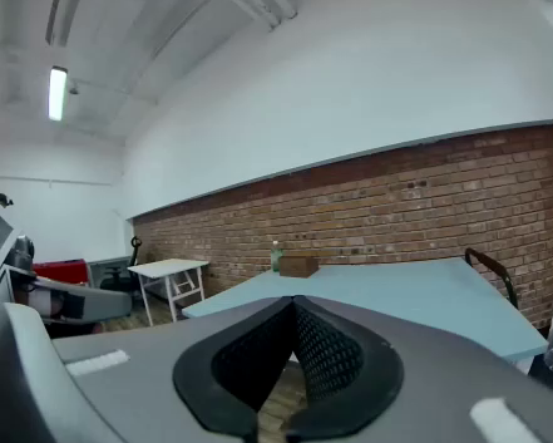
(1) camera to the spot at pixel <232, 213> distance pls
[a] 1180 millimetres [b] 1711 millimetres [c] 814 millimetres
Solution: [b]
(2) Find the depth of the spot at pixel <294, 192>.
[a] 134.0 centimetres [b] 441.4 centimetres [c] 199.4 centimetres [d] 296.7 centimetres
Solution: [a]
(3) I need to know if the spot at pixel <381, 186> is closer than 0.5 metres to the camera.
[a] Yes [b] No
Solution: [b]
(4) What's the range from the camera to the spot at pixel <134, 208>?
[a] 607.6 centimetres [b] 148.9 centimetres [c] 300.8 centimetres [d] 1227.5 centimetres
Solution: [c]
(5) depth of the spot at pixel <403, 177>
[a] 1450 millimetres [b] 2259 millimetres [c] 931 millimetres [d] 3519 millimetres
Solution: [c]
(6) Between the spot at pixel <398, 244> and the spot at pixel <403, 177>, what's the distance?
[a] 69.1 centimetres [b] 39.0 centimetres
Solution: [b]
